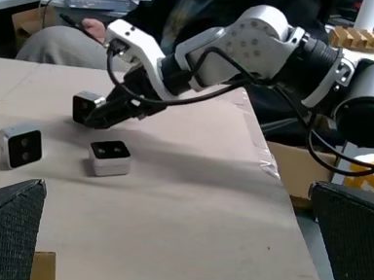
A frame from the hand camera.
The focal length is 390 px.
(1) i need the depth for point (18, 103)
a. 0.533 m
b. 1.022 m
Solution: a. 0.533 m
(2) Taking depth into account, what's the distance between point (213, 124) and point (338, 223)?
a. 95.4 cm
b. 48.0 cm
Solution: b. 48.0 cm
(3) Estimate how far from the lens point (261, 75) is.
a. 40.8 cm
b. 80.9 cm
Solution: a. 40.8 cm
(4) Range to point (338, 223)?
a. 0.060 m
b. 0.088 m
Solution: b. 0.088 m
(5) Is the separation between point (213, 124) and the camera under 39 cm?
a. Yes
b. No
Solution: b. No
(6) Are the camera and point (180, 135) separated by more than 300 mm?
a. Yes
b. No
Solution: a. Yes
